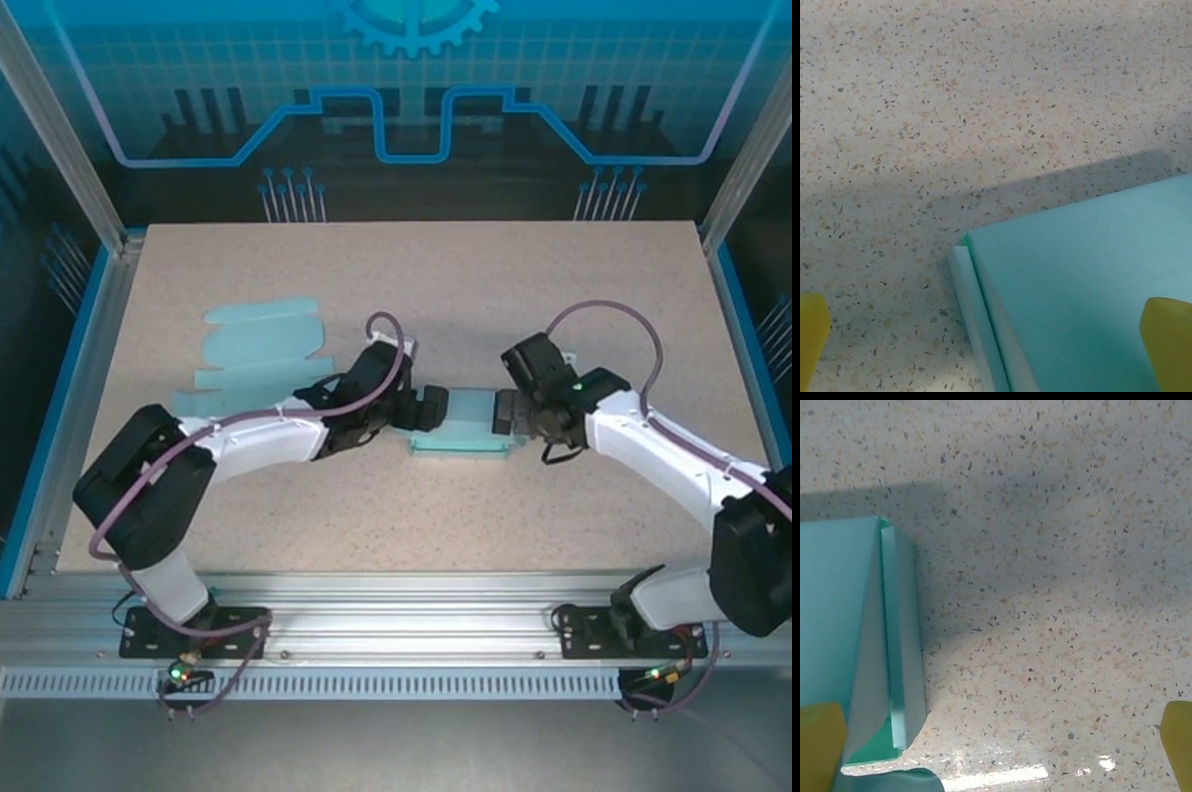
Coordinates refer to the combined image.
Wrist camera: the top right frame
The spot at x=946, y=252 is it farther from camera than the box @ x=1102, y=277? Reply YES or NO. YES.
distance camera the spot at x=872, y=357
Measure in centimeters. Depth: 14.9 centimeters.
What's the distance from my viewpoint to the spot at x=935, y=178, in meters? It's 0.184 meters away.
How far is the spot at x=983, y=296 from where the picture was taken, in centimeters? Maybe 13.0 centimeters.
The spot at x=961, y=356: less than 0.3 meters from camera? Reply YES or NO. YES.
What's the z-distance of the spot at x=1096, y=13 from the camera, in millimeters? 264 millimeters, roughly.
